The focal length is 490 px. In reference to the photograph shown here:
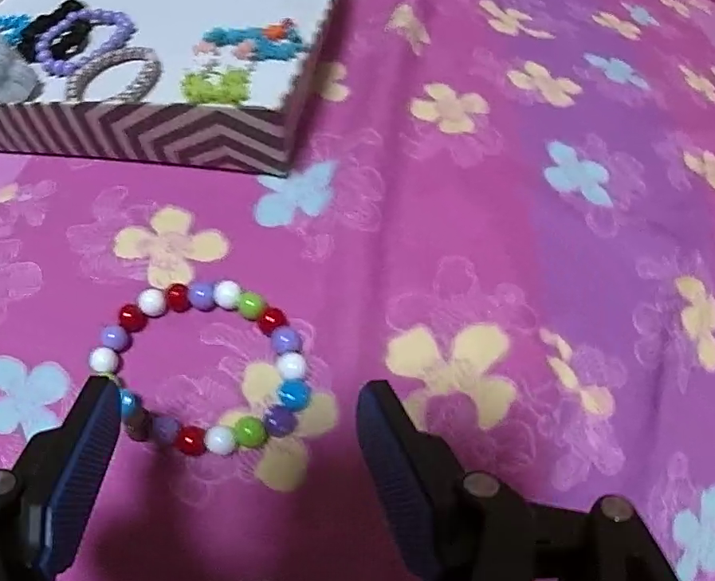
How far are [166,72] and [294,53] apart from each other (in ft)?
0.24

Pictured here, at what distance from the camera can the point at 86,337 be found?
15.7 cm

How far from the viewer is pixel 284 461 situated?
14.2 cm

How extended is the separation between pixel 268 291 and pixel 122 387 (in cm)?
6.2

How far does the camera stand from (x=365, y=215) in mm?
182

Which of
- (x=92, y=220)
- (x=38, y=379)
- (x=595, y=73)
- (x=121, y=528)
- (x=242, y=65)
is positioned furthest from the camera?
(x=595, y=73)

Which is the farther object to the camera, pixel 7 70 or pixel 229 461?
pixel 7 70

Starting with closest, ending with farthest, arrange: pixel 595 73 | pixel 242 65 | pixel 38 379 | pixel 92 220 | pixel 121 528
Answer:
pixel 121 528, pixel 38 379, pixel 92 220, pixel 242 65, pixel 595 73

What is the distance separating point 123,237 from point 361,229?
3.78 inches

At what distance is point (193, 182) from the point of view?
19.7 cm

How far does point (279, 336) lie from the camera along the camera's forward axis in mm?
157

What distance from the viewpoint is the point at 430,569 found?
0.237 ft

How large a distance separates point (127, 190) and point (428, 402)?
0.501ft

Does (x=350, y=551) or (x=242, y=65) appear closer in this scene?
(x=350, y=551)

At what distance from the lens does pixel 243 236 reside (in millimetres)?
184

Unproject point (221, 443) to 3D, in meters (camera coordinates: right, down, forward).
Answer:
(-0.039, 0.047, 0.138)

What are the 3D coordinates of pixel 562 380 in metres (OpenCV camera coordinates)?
(0.074, 0.032, 0.162)

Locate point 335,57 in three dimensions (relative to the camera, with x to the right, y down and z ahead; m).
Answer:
(-0.007, -0.128, 0.249)

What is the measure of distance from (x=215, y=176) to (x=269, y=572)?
157 mm

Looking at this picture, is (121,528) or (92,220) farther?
(92,220)

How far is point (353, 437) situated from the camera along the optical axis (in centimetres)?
14.7

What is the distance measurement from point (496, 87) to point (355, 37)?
87mm

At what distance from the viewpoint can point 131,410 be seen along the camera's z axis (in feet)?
0.46
